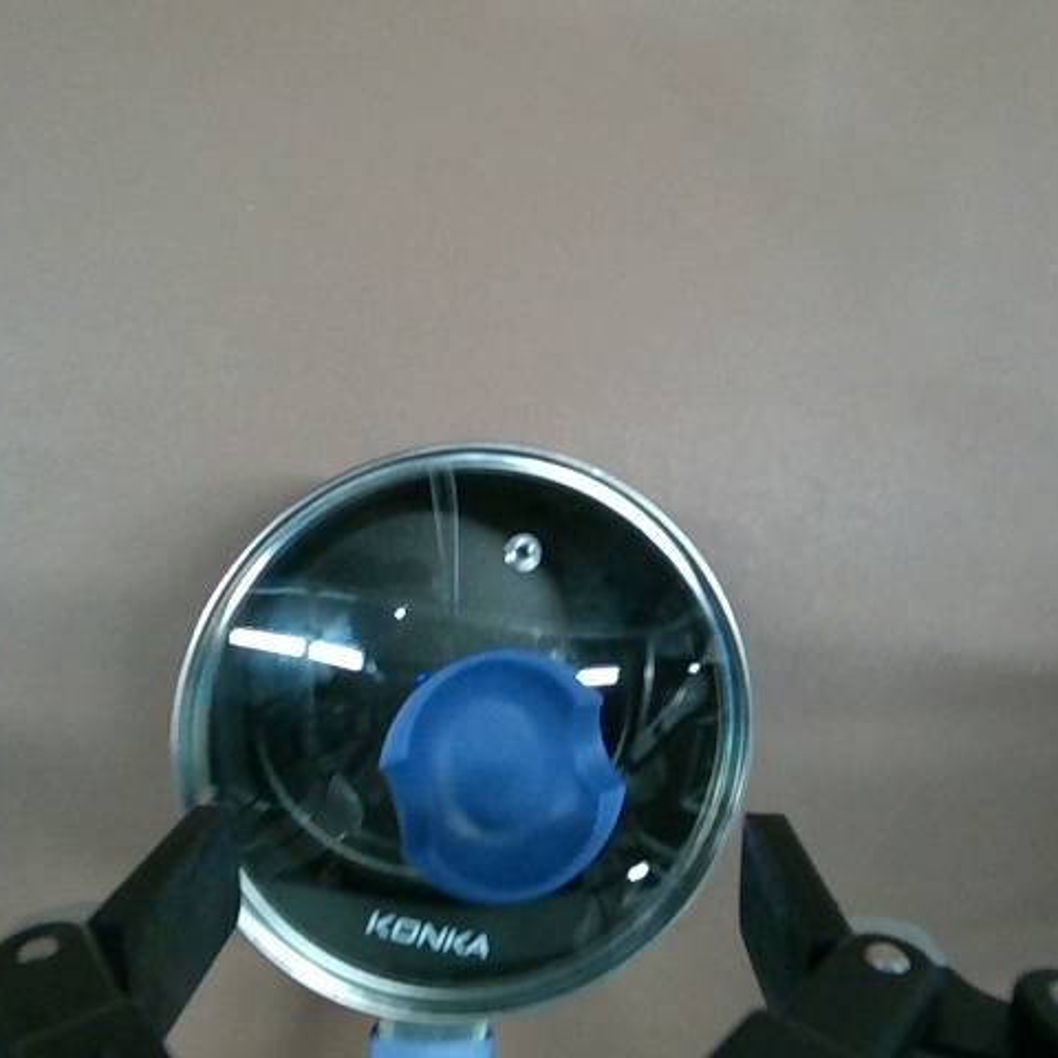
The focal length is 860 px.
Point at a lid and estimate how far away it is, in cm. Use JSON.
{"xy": [461, 699], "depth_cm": 20.8}
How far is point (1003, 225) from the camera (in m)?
0.393
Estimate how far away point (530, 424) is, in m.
0.344
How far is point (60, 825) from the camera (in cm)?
30.5
